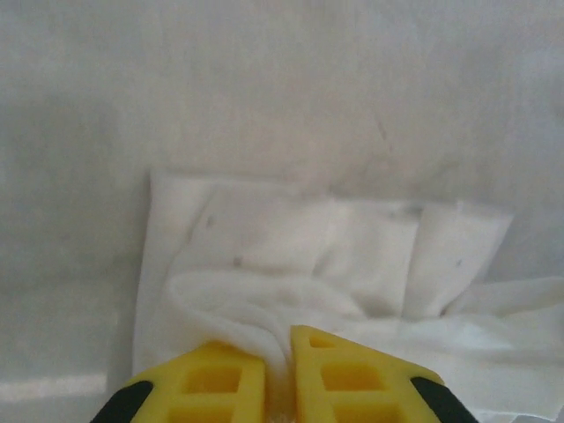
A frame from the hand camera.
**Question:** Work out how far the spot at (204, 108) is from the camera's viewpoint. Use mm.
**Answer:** 126

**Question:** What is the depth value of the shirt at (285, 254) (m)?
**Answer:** 0.148

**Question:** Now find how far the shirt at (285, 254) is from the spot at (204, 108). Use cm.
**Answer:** 6.7

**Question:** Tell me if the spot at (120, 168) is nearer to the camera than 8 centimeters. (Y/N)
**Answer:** N

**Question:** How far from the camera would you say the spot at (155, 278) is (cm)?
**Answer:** 12.5

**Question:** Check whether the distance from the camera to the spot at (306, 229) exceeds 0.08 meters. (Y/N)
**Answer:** Y

